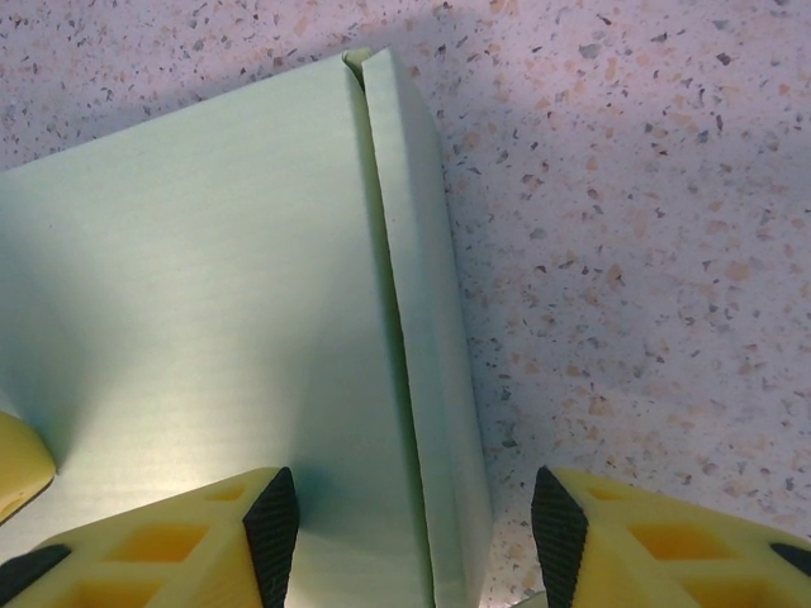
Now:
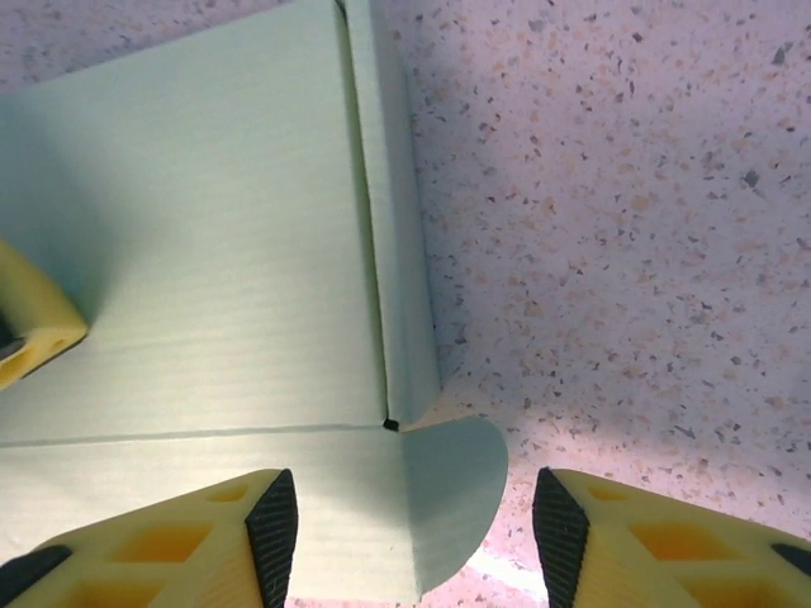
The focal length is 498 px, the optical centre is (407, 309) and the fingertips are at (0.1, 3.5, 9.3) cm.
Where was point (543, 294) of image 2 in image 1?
[613, 387]
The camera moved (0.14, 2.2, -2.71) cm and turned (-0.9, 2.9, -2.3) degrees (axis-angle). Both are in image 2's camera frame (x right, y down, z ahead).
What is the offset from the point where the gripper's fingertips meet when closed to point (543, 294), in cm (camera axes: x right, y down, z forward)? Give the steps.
In image 1: (613, 387)
Lens distortion: small
With the camera's turn undone = (613, 387) rotated by (0.9, -2.9, 2.3) degrees = (581, 385)
Shift in y = 385 − 294 = 91 px
Pixels from centre = 385 − 309 = 76 px
Depth = (focal length × move down − pixels from centre × move ahead) / shift = (498 × 2.2 − 76 × (-2.71)) / 91 = (1095.6 − (-205.96)) / 91 = 1301.56 / 91 = 14.3 cm
Right of the camera = (x − centre x) × depth / focal length = (543 − 407) × 14.3 / 498 = 3.9 cm
Down from the camera = (y − centre y) × depth / focal length = (294 − 309) × 14.3 / 498 = -0.4 cm
From the fingertips = (right, down, depth) − fingertips = (3.9, -0.4, 14.3) − (0.1, 3.5, 9.3) = (3.8, -3.9, 5.0) cm
Between the fingers? no
